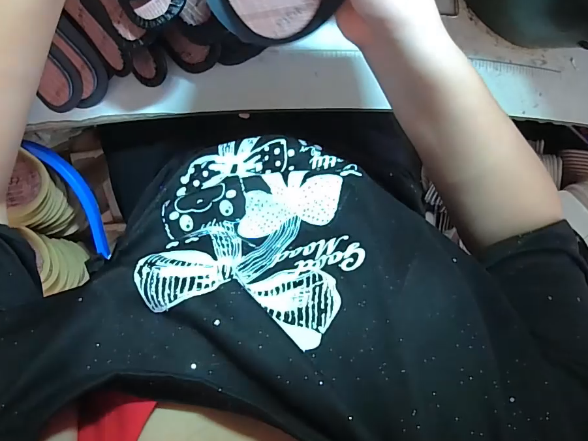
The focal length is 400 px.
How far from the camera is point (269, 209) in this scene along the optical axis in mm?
291

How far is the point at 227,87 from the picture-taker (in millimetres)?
397

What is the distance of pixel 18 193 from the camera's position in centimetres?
38.3

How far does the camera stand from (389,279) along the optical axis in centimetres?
20.2

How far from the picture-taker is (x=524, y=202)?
266 millimetres

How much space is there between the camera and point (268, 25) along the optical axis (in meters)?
0.238

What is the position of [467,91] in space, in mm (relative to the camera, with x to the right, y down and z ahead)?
(109, -79, 222)

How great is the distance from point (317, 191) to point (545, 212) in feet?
0.612

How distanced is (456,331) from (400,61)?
155 millimetres

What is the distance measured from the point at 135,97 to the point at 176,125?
7.6 centimetres

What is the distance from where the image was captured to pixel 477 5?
360 mm

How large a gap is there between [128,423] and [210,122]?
349 millimetres

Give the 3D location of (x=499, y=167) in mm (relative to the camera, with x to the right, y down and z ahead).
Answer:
(144, -36, 250)

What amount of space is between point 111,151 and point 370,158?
343 millimetres

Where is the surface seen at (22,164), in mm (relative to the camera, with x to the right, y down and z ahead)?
(-315, -66, 386)

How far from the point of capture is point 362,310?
0.202m

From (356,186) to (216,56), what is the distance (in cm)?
20.3

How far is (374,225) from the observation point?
242 mm
